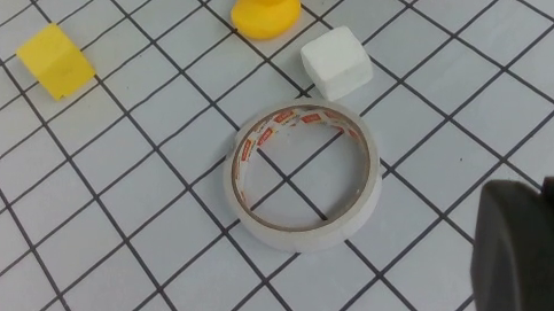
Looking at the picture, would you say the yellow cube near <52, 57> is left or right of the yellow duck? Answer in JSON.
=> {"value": "left"}
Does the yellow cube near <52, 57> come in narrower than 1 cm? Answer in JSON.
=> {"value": false}
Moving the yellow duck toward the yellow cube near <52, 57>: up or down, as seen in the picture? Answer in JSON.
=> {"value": "down"}
